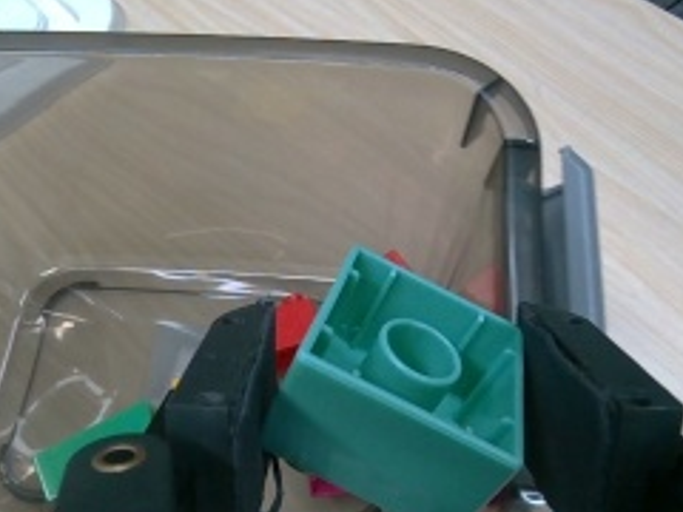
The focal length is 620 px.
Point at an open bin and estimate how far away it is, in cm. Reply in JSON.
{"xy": [98, 140], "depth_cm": 23.2}
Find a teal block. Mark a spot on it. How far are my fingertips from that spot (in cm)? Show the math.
Where the fingertips would meet: pixel (392, 345), depth ~ 11.2 cm
Teal block: pixel (399, 388), depth ~ 9.0 cm
Ahead = object depth - fingertip depth = 9.0 - 11.2 = -2.2 cm
Right of the fingertips ~ -0.1 cm
Down from the fingertips ~ 0.5 cm
Distance = sqrt(ahead**2 + right**2 + down**2) = sqrt((-2.2)**2 + (-0.1)**2 + 0.5**2) = 2.3 cm
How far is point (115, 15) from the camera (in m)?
0.37
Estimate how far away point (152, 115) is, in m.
0.22
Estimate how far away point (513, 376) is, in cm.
9.1
